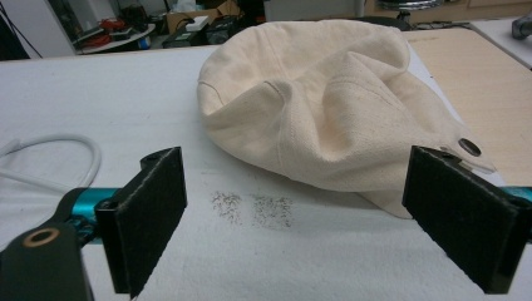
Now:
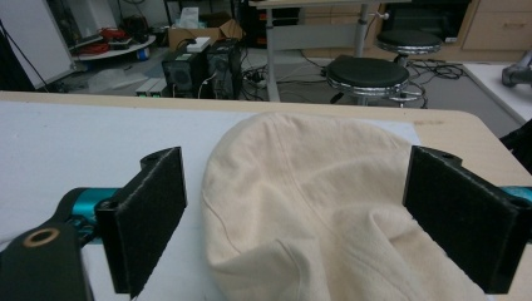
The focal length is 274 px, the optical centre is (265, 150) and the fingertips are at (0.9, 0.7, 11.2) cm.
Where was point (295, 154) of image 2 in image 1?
[286, 55]
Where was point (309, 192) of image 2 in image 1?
[300, 83]
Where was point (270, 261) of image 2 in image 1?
[258, 100]
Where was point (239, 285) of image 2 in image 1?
[233, 134]
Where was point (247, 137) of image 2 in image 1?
[239, 39]
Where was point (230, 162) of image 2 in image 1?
[223, 57]
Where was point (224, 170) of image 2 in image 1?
[218, 63]
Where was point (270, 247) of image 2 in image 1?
[257, 87]
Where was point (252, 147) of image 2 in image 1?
[244, 48]
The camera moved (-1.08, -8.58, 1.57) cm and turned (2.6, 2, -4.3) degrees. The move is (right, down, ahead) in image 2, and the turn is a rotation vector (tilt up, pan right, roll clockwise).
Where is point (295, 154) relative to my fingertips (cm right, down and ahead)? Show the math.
Match in image 1: (286, 55)
Lens distortion: small
Without the rotation = (286, 55) rotated by (-2.6, -2, 4.3) degrees = (283, 70)
Parallax in y = 70 - 154 = -84 px
Pixels from centre = 70 - 150 = -80 px
Depth = (focal length * move down - pixels from centre * move ahead) / parallax = (274 * (-8.58) - (-80) * 1.57) / (-84) = (-2350.92 - (-125.6)) / (-84) = -2225.32 / (-84) = 26.5 cm
Right of the camera = (x - centre x) * depth / focal length = (295 - 265) * 26.5 / 274 = 2.9 cm
Down from the camera = (y - centre y) * depth / focal length = (154 - 150) * 26.5 / 274 = 0.4 cm
From the fingertips = (right, down, depth) - fingertips = (2.9, 0.4, 26.5) - (0.9, 0.7, 11.2) = (2.0, -0.3, 15.3) cm
Between the fingers? no
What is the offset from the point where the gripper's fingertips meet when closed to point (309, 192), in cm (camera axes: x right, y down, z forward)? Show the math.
Match in image 1: (300, 83)
Lens distortion: small
Without the rotation = (300, 83) rotated by (-2.6, -2, 4.3) degrees = (294, 99)
Parallax in y = 99 - 192 = -93 px
Pixels from centre = 99 - 150 = -51 px
Depth = (focal length * move down - pixels from centre * move ahead) / parallax = (274 * (-8.58) - (-51) * 1.57) / (-93) = (-2350.92 - (-80.07)) / (-93) = -2270.85 / (-93) = 24.4 cm
Right of the camera = (x - centre x) * depth / focal length = (309 - 265) * 24.4 / 274 = 3.9 cm
Down from the camera = (y - centre y) * depth / focal length = (192 - 150) * 24.4 / 274 = 3.7 cm
From the fingertips = (right, down, depth) - fingertips = (3.9, 3.7, 24.4) - (0.9, 0.7, 11.2) = (3.0, 3.0, 13.2) cm
Between the fingers? no
